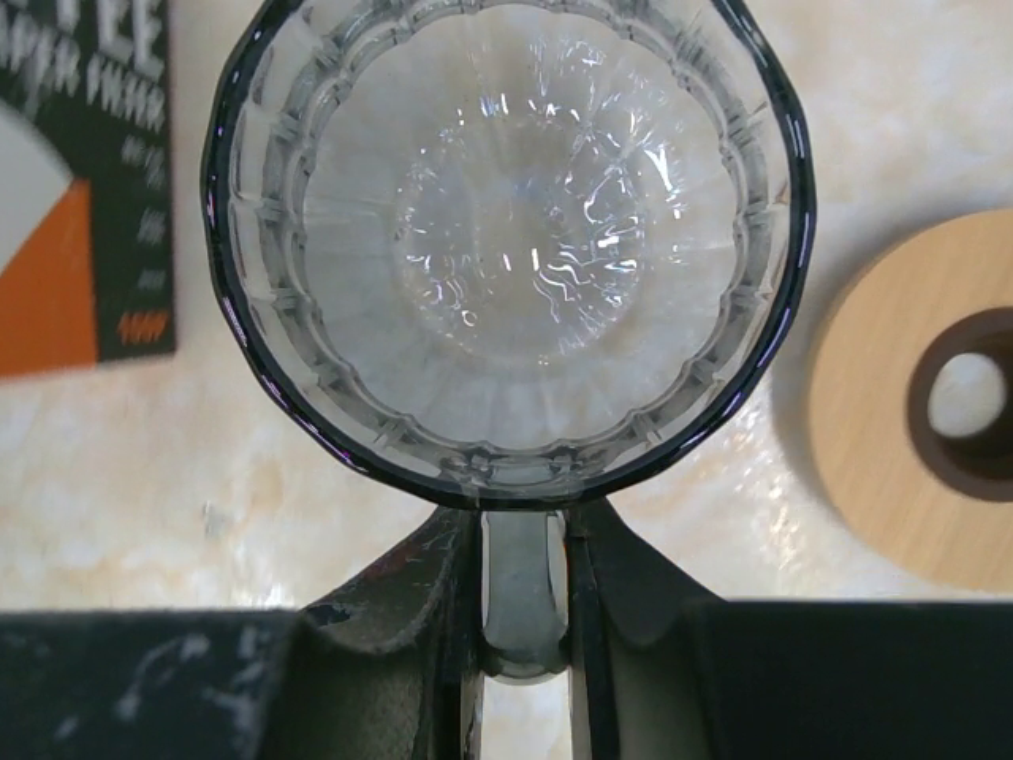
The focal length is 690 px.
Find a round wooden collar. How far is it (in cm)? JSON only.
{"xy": [1001, 507], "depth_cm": 21.3}
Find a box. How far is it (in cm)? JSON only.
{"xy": [26, 230], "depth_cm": 17.3}
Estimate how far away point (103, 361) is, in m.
0.20
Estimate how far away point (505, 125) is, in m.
0.14
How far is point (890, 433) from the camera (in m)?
0.21
